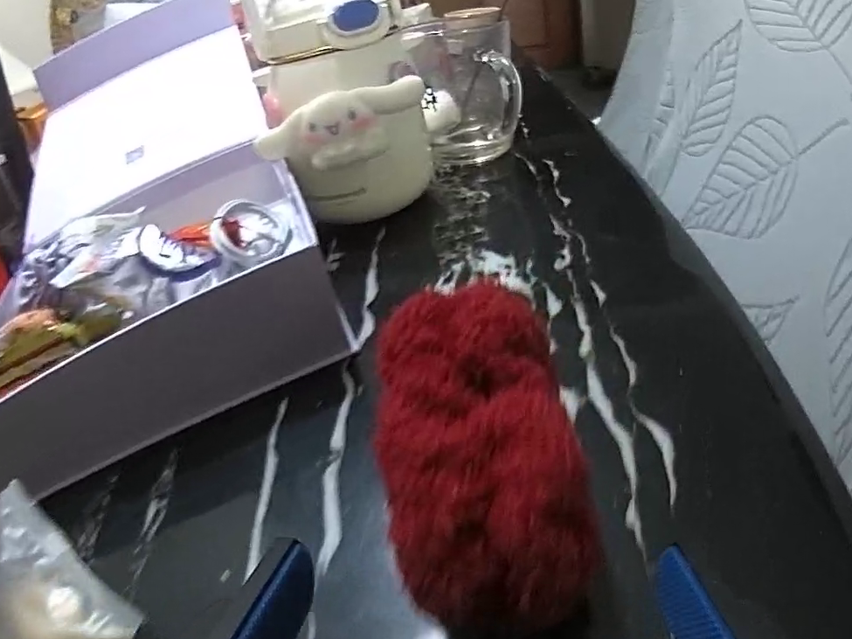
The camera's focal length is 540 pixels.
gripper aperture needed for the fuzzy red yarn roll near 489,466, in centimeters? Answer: roughly 4.5 cm
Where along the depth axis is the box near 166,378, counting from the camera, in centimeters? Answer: roughly 20.2 cm
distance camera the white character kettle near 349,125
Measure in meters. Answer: roughly 0.258 m
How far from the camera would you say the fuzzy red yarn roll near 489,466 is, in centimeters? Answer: roughly 11.4 cm
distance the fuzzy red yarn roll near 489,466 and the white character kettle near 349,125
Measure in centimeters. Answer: roughly 22.9 cm
